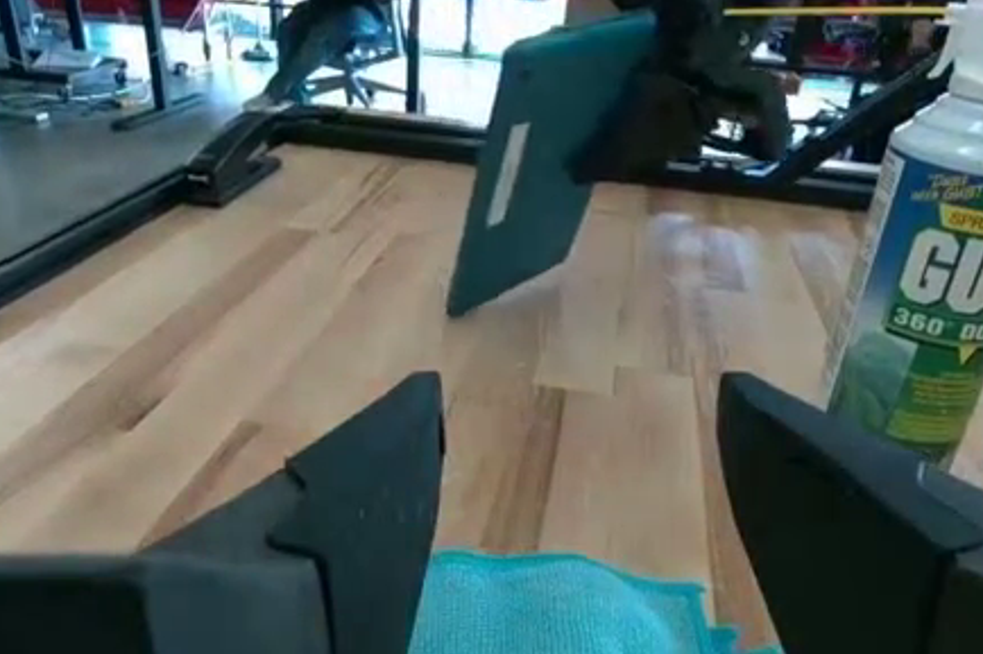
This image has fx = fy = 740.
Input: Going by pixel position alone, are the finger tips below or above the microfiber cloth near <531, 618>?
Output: Above.
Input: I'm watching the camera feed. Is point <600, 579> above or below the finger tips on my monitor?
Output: Below.
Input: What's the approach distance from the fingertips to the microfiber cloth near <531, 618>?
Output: 10.7 cm.
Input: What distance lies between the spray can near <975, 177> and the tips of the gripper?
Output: 23.1 cm.
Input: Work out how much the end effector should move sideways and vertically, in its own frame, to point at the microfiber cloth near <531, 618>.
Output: Left 0.7 cm; down 14.5 cm.
